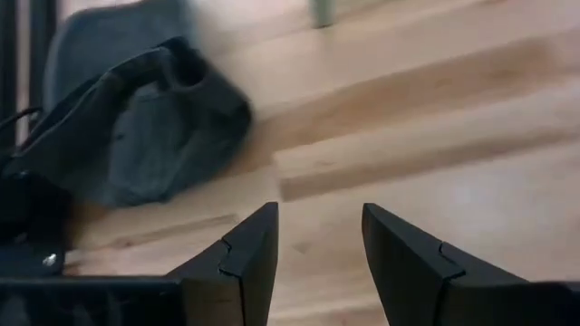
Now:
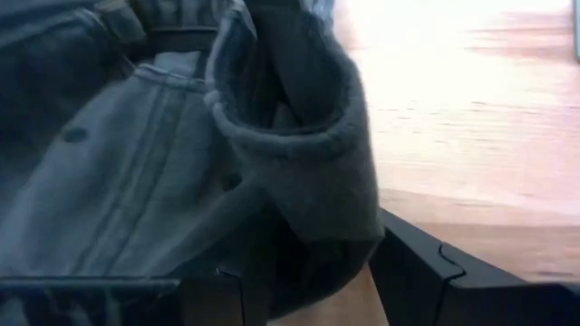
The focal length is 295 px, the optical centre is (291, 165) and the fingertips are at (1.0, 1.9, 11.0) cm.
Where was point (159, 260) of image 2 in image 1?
[175, 174]
